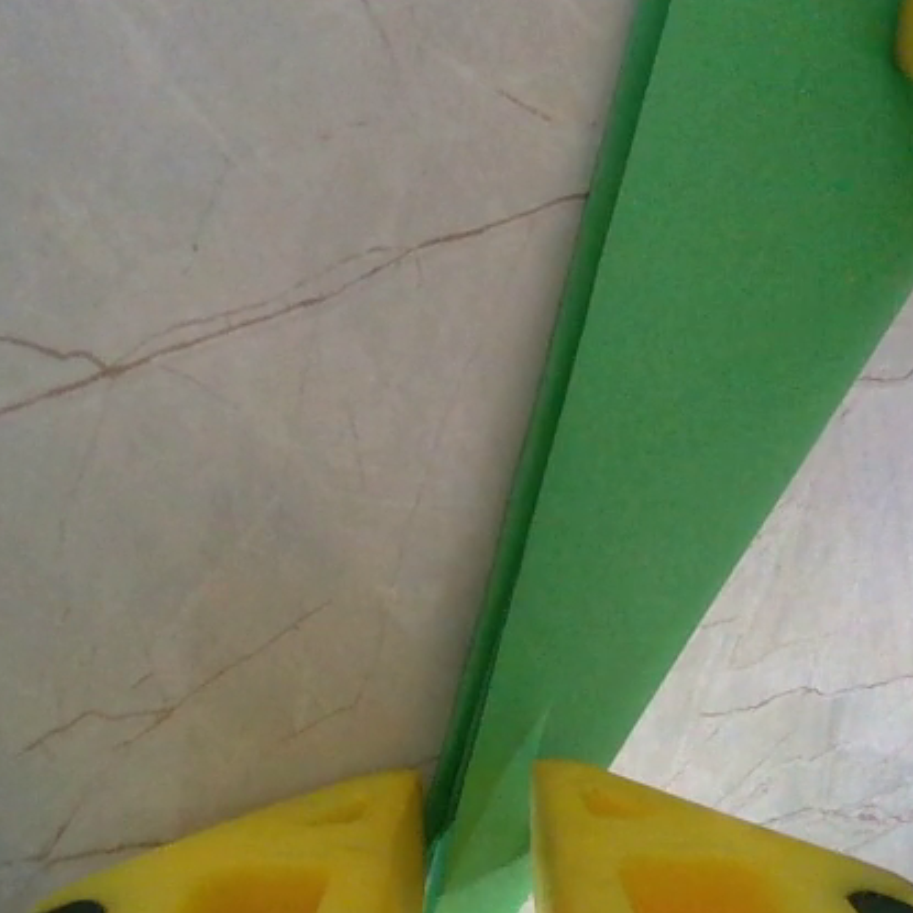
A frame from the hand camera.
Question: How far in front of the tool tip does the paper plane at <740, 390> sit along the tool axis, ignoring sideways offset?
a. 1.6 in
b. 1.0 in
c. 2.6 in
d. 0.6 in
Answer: b

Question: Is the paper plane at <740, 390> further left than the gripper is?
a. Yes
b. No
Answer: b

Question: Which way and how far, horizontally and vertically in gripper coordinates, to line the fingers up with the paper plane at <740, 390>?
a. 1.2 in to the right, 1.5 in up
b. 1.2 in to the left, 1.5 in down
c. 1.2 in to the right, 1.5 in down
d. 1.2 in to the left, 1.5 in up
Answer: a

